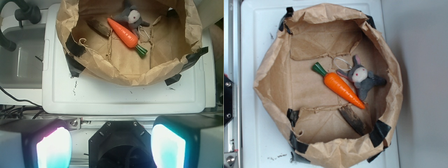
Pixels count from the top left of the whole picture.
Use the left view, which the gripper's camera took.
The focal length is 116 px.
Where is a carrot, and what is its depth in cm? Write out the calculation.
Pixel: (123, 33)
Edge pixels: (108, 18), (145, 54)
Size in the image = √((145 - 108)² + (54 - 18)²) = 52 px
Physical size ≈ 12.7 cm
Distance from the camera = focal length × physical size / size in the image = 116 × 12.7 / 52 = 28.3 cm
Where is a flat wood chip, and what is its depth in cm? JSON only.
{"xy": [98, 27], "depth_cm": 27.1}
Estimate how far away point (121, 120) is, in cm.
26.9
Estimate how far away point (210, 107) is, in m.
0.276
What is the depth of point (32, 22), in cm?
30.5
